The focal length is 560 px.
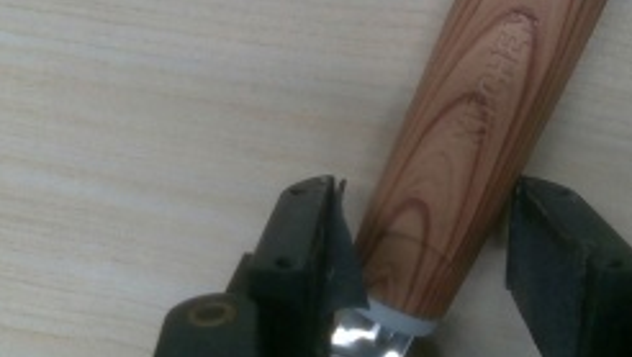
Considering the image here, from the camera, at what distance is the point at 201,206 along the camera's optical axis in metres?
0.129

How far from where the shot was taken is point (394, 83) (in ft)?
0.370

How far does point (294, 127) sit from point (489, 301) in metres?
0.057

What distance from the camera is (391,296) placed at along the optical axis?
9.0cm

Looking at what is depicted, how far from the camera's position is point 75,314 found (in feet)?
0.472

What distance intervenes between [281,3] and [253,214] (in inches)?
1.80

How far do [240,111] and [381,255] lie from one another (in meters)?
0.049

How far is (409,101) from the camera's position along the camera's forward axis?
113mm

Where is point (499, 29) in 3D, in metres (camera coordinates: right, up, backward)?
(0.032, 0.026, -0.094)

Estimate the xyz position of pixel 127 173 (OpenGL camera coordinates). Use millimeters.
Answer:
(-42, 1, -131)

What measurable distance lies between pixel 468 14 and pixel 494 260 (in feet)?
0.172

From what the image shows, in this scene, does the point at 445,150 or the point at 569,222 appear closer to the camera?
the point at 569,222

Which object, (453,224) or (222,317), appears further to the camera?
(453,224)

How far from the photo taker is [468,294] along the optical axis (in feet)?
0.395

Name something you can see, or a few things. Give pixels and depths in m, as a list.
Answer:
- wooden handle (502, 68): 0.095 m

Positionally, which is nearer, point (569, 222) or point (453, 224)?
point (569, 222)

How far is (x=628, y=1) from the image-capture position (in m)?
0.100

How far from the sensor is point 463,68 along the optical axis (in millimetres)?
97
